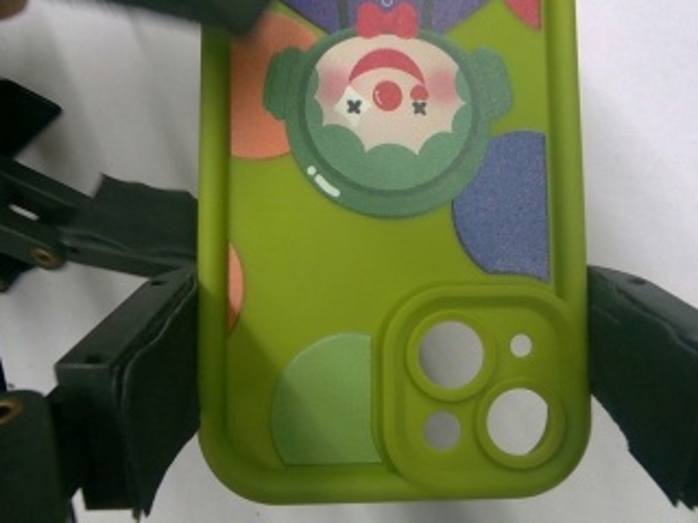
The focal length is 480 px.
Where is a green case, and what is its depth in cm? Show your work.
Pixel: (391, 264)
Edges: (199, 251), (583, 251)
Size in pixels = 583 − 199 = 384 px
Actual size ≈ 6.5 cm
Distance from the camera = focal length × actual size / size in pixels = 480 × 6.5 / 384 = 8.1 cm
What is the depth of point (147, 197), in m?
0.111
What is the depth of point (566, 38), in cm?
8.2
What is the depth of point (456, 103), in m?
0.082
